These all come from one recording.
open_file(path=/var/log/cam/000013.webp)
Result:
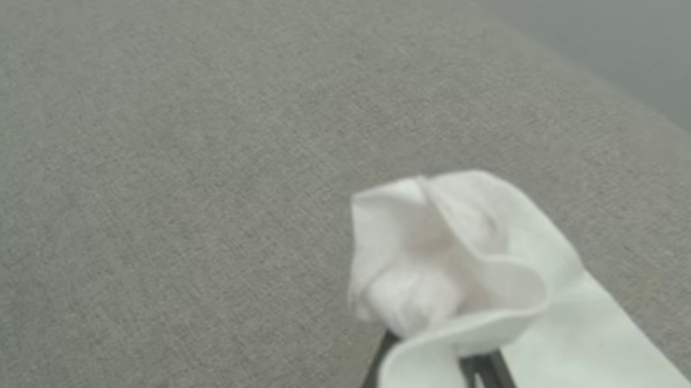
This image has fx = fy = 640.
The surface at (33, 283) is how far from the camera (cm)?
Approximately 29.1cm.
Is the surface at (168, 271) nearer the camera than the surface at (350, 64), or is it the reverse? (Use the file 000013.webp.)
I'd say the surface at (168, 271).
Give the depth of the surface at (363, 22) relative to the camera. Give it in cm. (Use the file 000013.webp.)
Estimated at 40.7cm.
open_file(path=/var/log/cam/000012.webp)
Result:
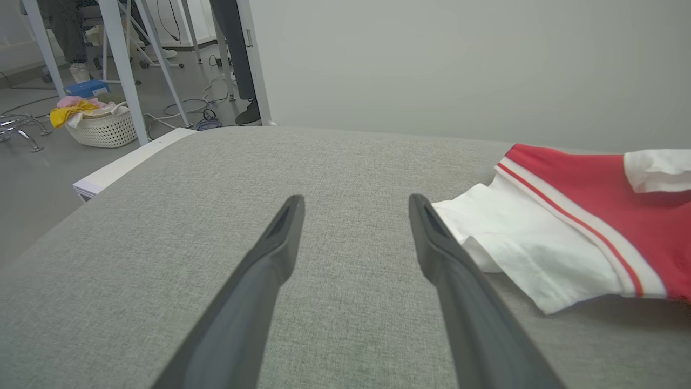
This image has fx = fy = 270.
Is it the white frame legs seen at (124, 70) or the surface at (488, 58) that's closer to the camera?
The surface at (488, 58) is closer.
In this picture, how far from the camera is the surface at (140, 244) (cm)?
That's 21.8cm.
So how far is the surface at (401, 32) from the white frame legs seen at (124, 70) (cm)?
Somewhere around 87.6cm.
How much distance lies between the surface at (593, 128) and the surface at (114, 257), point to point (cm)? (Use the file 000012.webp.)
They're about 80.1cm apart.
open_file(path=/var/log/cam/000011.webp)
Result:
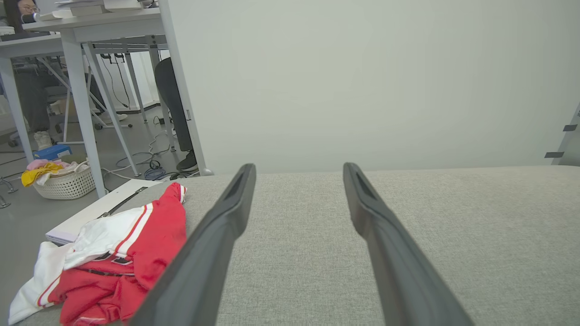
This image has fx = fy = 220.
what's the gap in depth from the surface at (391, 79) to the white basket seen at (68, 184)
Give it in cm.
It's 44.3cm farther away.
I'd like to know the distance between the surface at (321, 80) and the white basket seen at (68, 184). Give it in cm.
About 130.5cm, straight-line.
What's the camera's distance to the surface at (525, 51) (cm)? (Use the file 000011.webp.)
54.1cm from the camera.
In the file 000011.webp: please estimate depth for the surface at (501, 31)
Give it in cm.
Depth: 52.7cm.
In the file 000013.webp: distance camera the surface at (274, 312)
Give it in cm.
Around 26.1cm.
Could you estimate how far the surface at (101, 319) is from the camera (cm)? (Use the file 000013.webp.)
Close to 27.2cm.
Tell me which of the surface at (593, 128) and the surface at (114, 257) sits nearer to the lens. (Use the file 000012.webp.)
The surface at (114, 257) is closer to the camera.
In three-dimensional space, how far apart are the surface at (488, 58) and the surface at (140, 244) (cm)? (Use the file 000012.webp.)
Close to 60.1cm.
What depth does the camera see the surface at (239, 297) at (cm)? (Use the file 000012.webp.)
Approximately 6.4cm.
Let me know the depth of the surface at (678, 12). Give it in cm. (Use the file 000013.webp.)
The depth is 53.3cm.
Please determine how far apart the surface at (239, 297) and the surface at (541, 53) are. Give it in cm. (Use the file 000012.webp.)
approx 62.3cm
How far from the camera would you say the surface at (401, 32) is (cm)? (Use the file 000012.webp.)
The depth is 49.7cm.
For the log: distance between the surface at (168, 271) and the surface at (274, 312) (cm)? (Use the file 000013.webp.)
roughly 5.5cm
